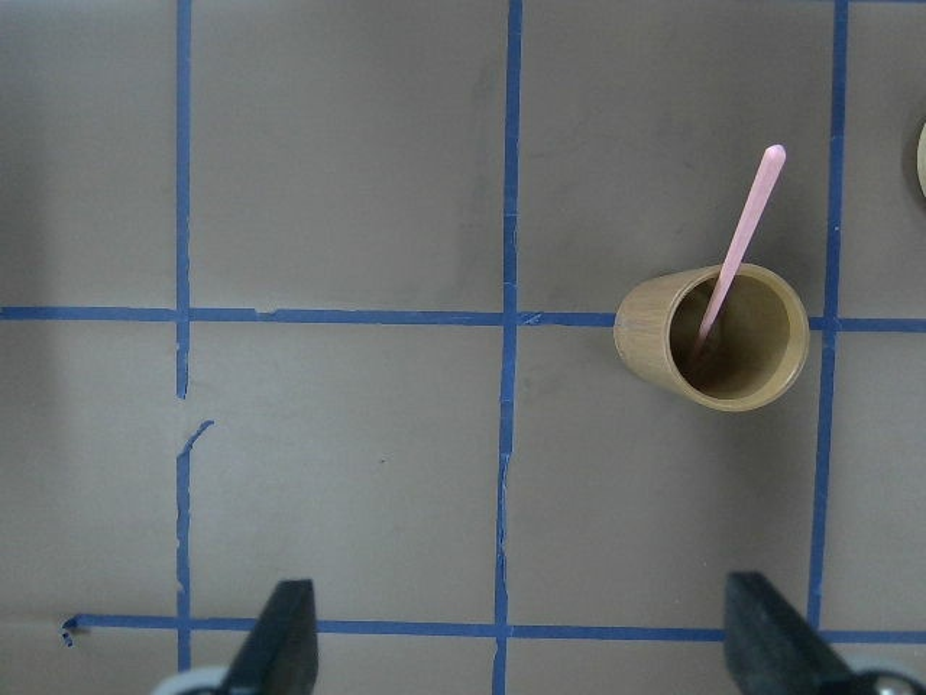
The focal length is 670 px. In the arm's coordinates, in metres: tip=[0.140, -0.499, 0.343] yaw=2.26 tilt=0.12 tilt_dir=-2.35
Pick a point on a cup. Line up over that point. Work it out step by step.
Cup: at (754, 354)
Where the gripper would land: (490, 426)
Offset right in the image ~ 0.166 m
Offset up in the image ~ 0.051 m
Image right, in the arm's axes = (cos(yaw), sin(yaw)) = (cos(2.26), sin(2.26)) = (-0.636, 0.772)
Image up, in the arm's axes = (-sin(yaw), cos(yaw)) = (-0.772, -0.636)
Move = offset right * image right + offset up * image up = 0.166 * (-0.636, 0.772) + 0.051 * (-0.772, -0.636) = (-0.145, 0.096) m
New position = tip + move = (0.140, -0.499) + (-0.145, 0.096) = (-0.005, -0.403) m
Distance to move = sqrt((-0.145)**2 + 0.096**2) = 0.174 m
Lined up before moving (within 0.02 m)? 0.174 >= 0.02, so no
